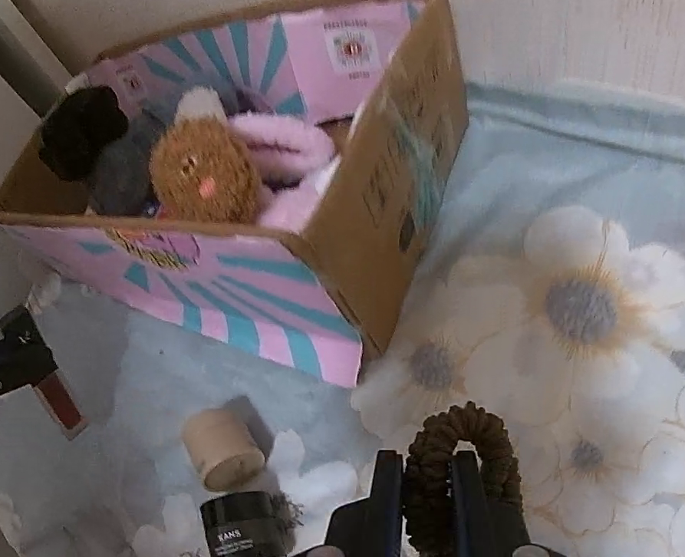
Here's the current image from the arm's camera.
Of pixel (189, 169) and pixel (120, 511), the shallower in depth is pixel (189, 169).
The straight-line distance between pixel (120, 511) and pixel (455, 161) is 0.29 m.
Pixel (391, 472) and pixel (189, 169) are 0.16 m apart.
